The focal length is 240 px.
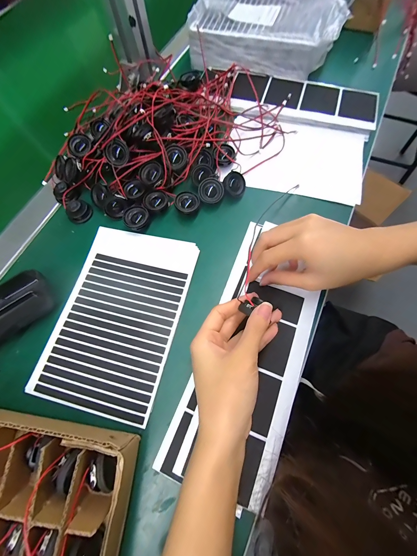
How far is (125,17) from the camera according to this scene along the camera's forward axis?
303 millimetres

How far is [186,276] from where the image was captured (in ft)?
0.862

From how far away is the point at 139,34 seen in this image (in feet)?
1.072

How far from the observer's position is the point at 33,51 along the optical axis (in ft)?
1.791

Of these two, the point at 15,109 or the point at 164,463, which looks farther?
the point at 15,109

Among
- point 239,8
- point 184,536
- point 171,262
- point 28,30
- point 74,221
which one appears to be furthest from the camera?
point 28,30

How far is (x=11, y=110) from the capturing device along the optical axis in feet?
1.980

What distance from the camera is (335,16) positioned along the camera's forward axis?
31.3 cm

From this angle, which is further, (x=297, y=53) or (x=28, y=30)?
(x=28, y=30)

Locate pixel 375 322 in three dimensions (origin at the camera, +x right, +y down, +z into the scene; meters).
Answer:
(0.320, 0.086, 0.453)

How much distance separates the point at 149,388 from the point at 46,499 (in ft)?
0.335

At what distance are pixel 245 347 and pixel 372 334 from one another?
0.349 m

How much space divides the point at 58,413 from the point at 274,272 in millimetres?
246

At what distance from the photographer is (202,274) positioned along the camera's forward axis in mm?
268

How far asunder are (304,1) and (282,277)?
0.423m

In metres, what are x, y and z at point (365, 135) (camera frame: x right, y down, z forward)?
(0.219, -0.199, 0.329)

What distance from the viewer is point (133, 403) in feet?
0.723

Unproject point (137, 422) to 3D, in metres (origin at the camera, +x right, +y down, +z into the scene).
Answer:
(-0.064, 0.131, 0.215)

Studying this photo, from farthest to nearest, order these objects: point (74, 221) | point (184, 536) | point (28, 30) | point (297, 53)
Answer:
1. point (28, 30)
2. point (297, 53)
3. point (74, 221)
4. point (184, 536)

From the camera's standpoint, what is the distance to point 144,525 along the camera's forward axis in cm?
19.4

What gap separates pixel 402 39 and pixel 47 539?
2.607 feet

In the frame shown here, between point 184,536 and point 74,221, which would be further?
point 74,221

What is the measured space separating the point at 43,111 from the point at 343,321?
2.925 feet
